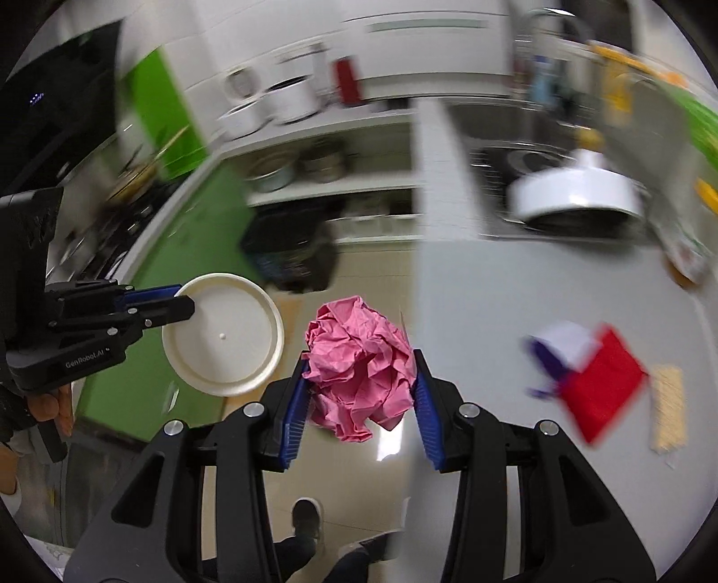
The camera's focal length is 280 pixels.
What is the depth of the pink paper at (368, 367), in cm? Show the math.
Physical size ≈ 4.5 cm
Opposite edges: (302, 376), (414, 361)
Size in the image = √((414 - 302)² + (376 - 361)²) = 113 px
Distance from the camera = focal length × physical size / size in the image = 280 × 4.5 / 113 = 11.2 cm
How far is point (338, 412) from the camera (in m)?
0.100
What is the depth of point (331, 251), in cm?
149.0
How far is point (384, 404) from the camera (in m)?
0.102
